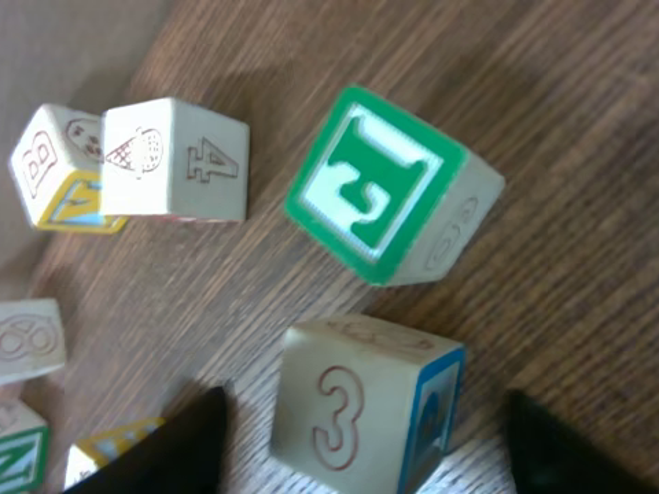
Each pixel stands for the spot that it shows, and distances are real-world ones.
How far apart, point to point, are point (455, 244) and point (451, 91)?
4.1 cm
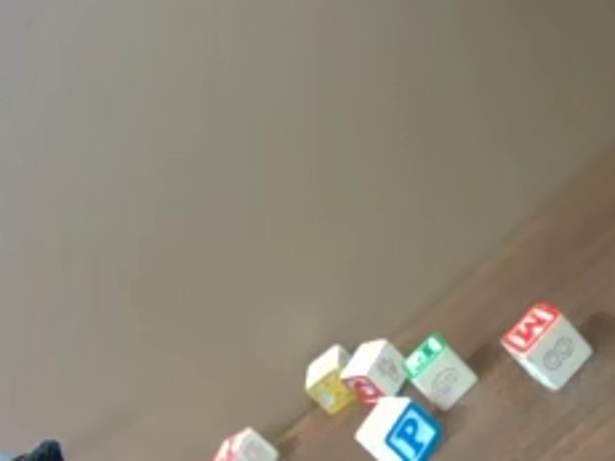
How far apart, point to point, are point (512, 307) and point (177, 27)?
28.4 cm
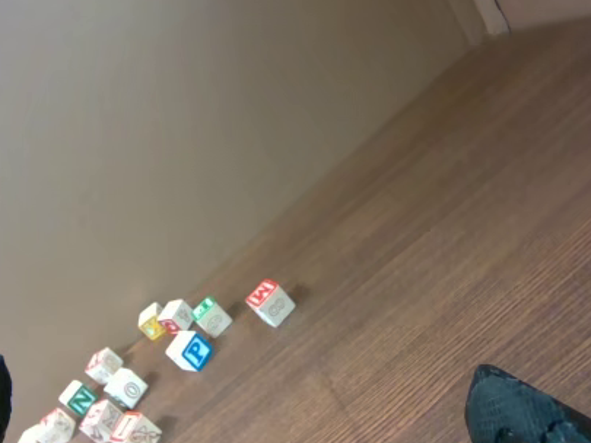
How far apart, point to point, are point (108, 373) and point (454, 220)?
44.0 cm
